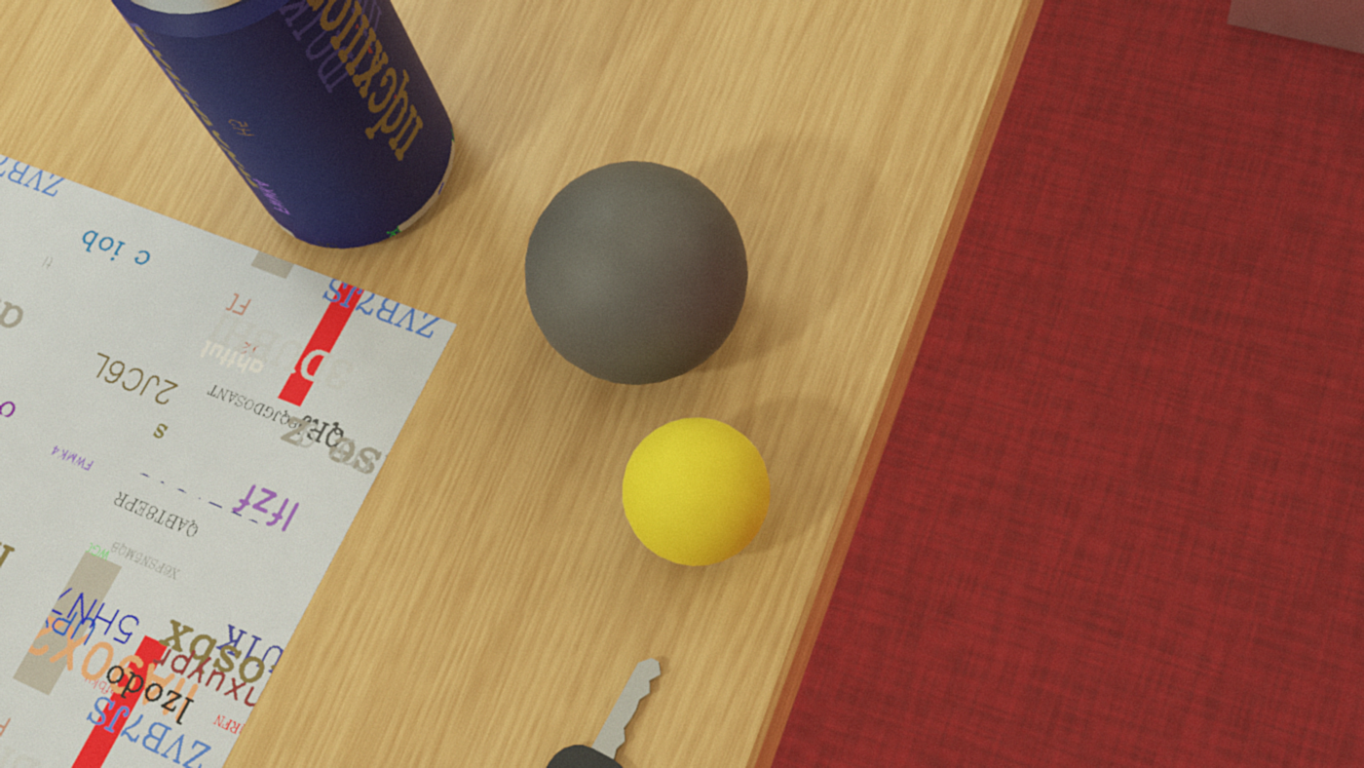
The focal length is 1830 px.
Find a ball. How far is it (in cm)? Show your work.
Pixel: (696, 491)
Edge pixels: (663, 426), (729, 558)
Apparent size = √((729 − 663)² + (558 − 426)²) = 148 px
True size ≈ 4.2 cm
Distance from the camera = focal length × true size / apparent size = 1830 × 4.2 / 148 = 51.9 cm
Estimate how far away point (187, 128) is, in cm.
63.5
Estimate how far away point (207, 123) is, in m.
0.542
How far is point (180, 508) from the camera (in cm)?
57.7
